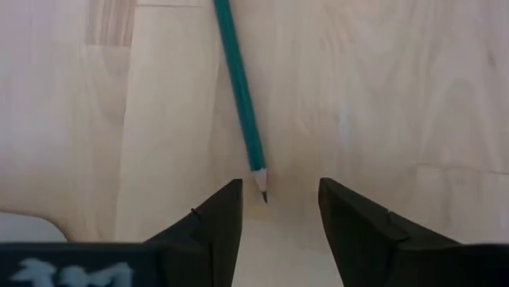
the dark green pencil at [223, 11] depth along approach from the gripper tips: 4 cm
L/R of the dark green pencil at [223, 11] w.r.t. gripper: left
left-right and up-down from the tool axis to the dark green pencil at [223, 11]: left 3 cm, then up 7 cm
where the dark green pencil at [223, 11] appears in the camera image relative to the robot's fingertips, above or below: above
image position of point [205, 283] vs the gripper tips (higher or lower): lower
